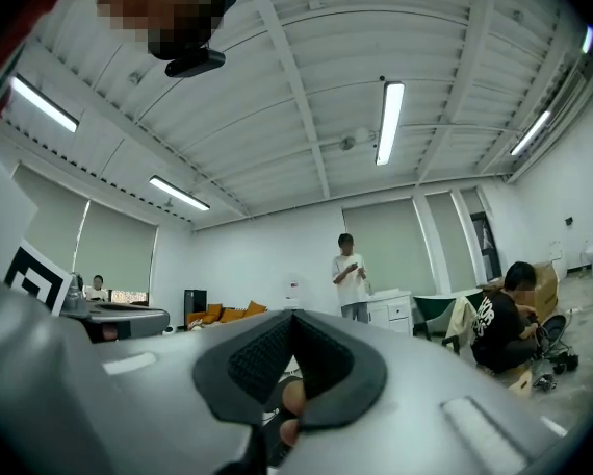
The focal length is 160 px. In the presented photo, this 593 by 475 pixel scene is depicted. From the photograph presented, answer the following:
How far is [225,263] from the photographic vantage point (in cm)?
344.9

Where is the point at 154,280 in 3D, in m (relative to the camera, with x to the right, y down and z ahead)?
(-3.178, 0.994, 2.760)

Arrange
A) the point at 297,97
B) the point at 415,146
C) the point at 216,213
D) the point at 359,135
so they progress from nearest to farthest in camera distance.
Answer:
the point at 297,97
the point at 359,135
the point at 415,146
the point at 216,213

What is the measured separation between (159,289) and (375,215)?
496.1cm

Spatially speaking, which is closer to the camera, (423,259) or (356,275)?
(356,275)

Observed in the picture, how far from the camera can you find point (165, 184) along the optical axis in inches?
70.61

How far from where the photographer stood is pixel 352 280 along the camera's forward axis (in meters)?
1.800

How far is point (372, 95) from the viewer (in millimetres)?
1241

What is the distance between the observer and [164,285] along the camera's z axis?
2955 mm

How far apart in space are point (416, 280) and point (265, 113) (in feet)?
11.536

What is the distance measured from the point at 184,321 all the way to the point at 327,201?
431.3 cm

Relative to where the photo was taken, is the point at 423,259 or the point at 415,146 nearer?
the point at 415,146

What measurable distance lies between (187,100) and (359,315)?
304.0 cm

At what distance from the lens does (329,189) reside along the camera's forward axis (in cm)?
300.9

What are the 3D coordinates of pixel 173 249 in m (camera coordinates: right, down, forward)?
(-3.066, 0.316, 3.329)

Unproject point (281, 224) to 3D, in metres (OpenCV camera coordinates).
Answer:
(-0.320, -0.275, 3.311)

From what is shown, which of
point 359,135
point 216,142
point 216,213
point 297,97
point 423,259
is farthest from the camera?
point 216,213

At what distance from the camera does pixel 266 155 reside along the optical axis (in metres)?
2.054

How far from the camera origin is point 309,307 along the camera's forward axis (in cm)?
273.8

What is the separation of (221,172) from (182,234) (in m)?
2.479

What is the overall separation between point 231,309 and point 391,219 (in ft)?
12.304

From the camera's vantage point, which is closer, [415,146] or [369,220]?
[415,146]

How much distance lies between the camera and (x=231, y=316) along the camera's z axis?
2880 mm
